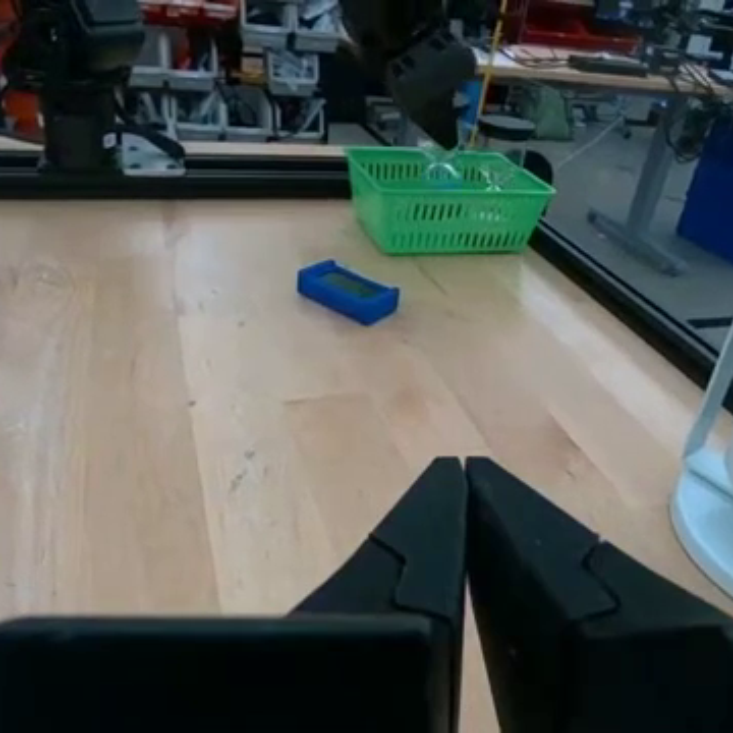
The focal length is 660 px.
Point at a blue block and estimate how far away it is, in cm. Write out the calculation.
Position in the image: (355, 296)
Endpoints: (301, 272), (392, 312)
Size in the image = √((392 − 301)² + (312 − 272)²) = 99 px
Actual size ≈ 6.8 cm
Depth = focal length × actual size / size in the image = 660 × 6.8 / 99 = 45.3 cm
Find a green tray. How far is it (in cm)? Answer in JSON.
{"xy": [426, 216], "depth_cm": 51.4}
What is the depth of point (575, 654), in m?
0.056
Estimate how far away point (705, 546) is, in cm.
27.9
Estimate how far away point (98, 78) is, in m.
0.516
